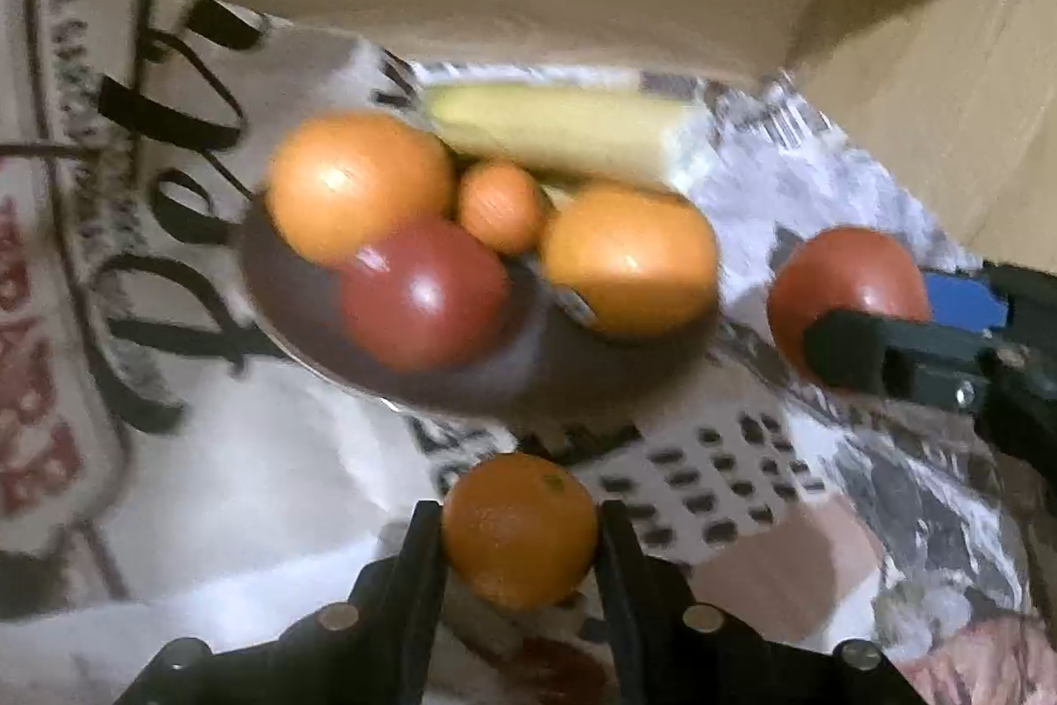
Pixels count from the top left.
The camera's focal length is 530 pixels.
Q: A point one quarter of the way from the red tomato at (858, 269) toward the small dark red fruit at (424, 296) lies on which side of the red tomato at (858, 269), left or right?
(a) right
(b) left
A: (b)
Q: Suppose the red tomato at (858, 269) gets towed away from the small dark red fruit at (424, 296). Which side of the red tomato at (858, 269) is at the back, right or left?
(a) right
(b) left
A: (b)
